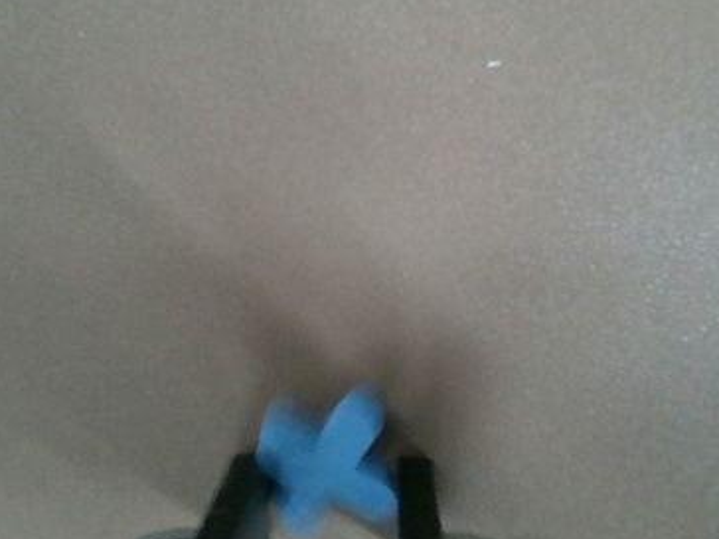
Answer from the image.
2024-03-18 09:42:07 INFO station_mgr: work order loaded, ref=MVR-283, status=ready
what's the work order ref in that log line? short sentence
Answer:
The work order ref is MVR-283.
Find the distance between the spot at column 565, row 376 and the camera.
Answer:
14.9 cm
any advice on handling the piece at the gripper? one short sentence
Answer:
Grip it gently and keep it steady so its arms don't twist or slip out of the fingers.
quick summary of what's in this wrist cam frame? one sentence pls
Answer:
A blurry blue X-shaped piece sits between two dark gripper fingers at the bottom of the frame, over a plain grey-brown surface.
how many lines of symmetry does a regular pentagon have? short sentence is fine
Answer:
A regular pentagon has five lines of symmetry.
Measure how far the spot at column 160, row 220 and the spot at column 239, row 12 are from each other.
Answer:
4.1 cm
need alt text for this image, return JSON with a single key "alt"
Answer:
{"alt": "Blurry close-up of a blue X-shaped piece between dark gripper fingers above a plain brownish surface"}
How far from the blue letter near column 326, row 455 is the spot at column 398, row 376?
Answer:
2.0 cm
